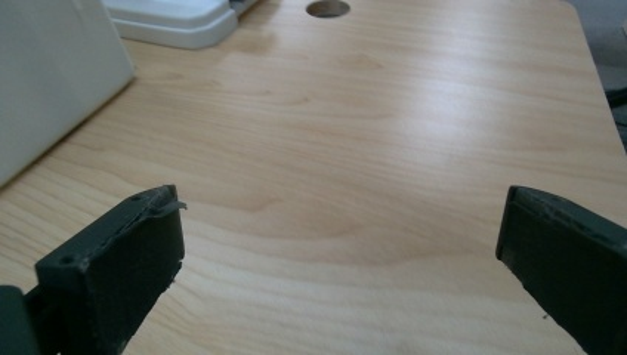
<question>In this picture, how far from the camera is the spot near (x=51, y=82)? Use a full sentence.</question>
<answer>From the lens, the spot near (x=51, y=82) is about 21.0 cm away.</answer>
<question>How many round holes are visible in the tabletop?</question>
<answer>There is one round hole in the tabletop.</answer>
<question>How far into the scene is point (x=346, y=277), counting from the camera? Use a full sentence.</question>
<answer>The photo places point (x=346, y=277) at a depth of 15.8 cm.</answer>
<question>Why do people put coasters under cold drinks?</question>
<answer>Coasters catch the moisture that drips off the glass, which helps prevent marks on the surface below.</answer>
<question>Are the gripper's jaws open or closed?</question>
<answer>Open</answer>
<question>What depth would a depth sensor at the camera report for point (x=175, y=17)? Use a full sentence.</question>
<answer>The range from the camera to point (x=175, y=17) is 29.5 cm.</answer>
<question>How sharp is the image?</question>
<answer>The image is rather soft and slightly blurry.</answer>
